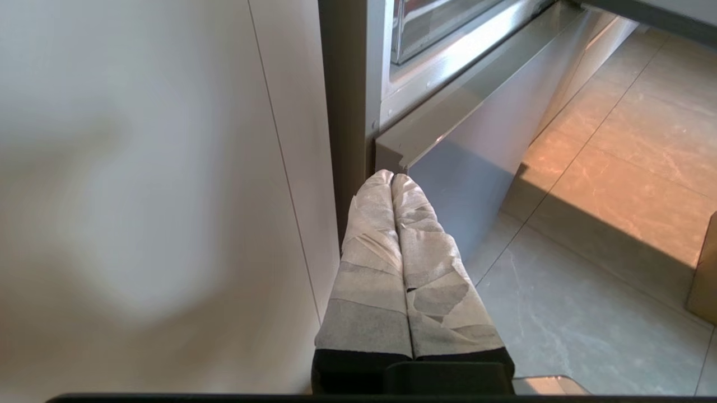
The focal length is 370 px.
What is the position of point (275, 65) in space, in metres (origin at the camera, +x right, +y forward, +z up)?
(-0.063, 0.274, 0.107)

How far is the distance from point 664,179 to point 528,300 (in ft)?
2.764

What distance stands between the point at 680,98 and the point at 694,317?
46.57 inches

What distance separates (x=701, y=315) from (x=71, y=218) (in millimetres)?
1529

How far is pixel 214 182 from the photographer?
31.8 cm

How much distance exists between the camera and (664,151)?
1504mm

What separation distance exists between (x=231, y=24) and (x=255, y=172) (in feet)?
0.433

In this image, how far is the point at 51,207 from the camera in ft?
0.841

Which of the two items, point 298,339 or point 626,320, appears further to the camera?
point 626,320

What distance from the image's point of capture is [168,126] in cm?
26.1

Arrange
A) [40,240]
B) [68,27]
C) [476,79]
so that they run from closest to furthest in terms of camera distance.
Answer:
[68,27], [40,240], [476,79]

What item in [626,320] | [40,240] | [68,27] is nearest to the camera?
[68,27]

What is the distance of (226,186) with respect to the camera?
328 millimetres

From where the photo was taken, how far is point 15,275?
27.0 cm

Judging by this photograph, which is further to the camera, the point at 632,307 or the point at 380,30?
the point at 632,307

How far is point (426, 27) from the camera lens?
0.424m

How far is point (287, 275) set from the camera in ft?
1.603

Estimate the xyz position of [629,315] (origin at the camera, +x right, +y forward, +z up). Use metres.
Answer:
(0.828, 1.092, -0.333)

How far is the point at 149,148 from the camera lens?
0.873 feet

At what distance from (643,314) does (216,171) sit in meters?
1.315

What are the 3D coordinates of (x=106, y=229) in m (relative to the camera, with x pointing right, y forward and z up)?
(-0.206, 0.293, -0.019)

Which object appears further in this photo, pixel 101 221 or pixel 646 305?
pixel 646 305

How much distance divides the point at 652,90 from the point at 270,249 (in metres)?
2.125
